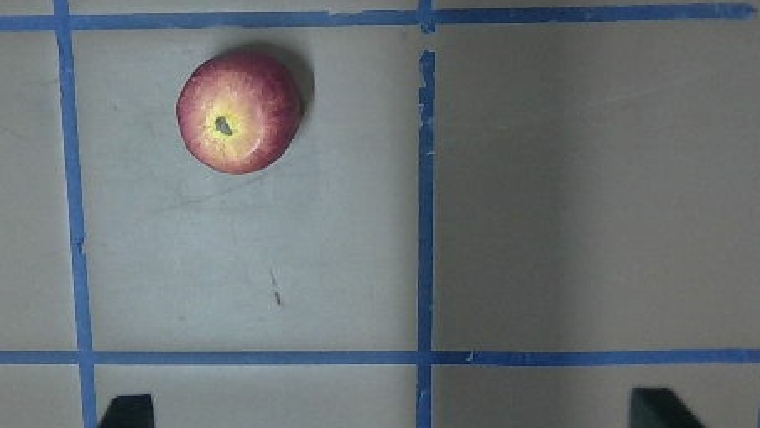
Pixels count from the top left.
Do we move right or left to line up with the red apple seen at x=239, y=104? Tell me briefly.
The red apple seen at x=239, y=104 lies to the gripper's left.

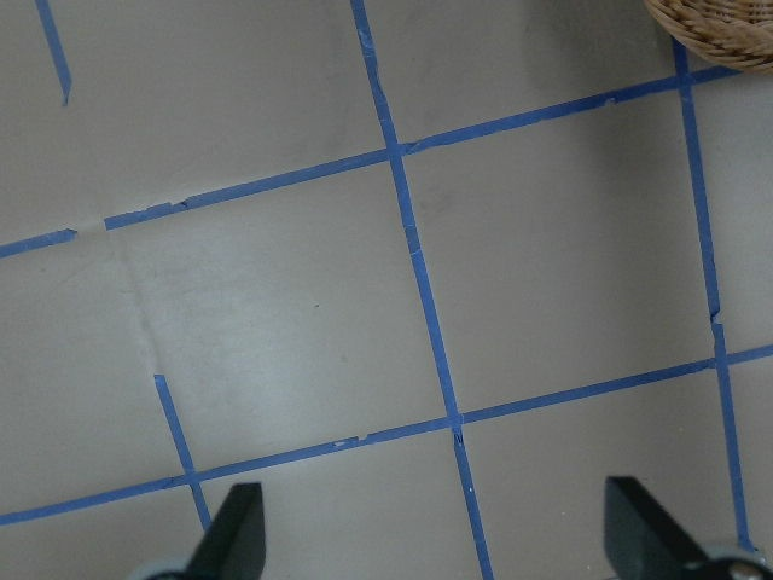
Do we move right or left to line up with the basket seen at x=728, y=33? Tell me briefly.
The basket seen at x=728, y=33 lies to the gripper's right.

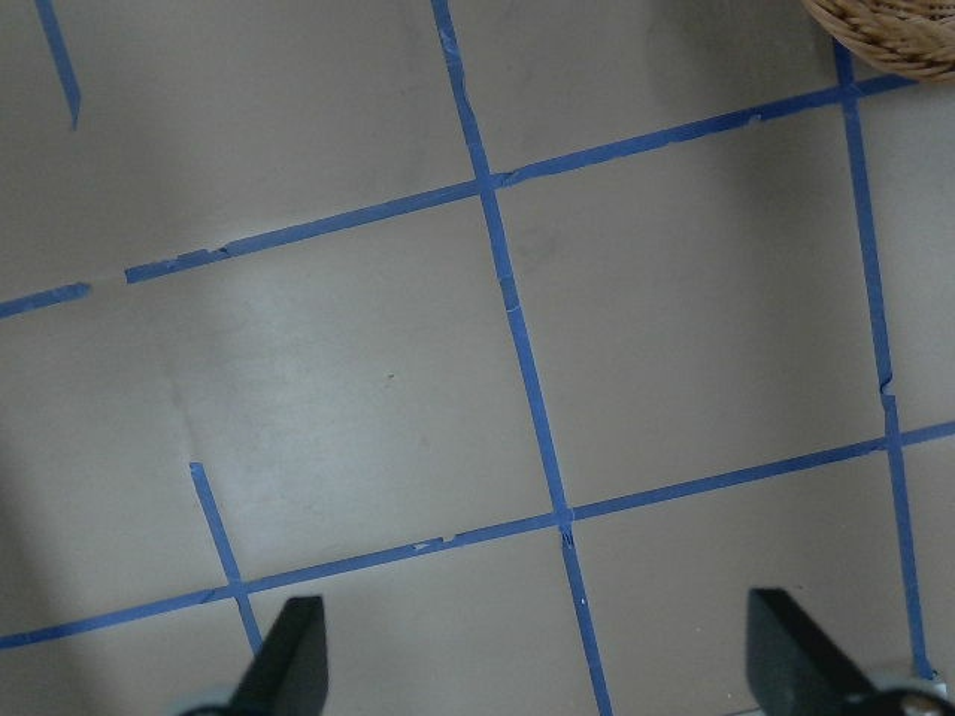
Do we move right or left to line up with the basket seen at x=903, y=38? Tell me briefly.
The basket seen at x=903, y=38 lies to the gripper's right.

